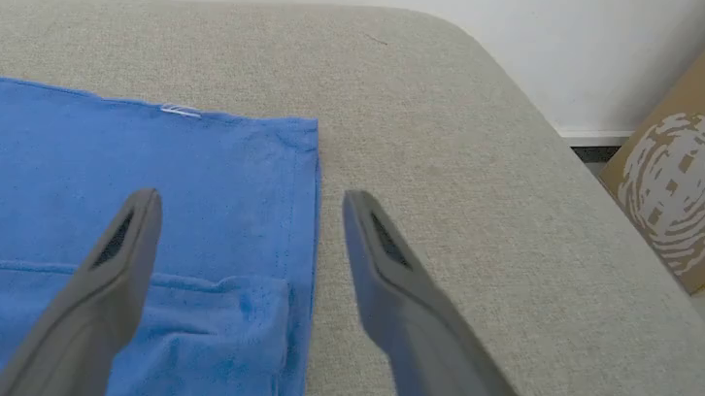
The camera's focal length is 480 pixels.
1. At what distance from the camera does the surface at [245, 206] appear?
25.3 cm
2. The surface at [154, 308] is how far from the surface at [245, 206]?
7.2 cm
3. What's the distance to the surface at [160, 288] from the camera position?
21.1 cm
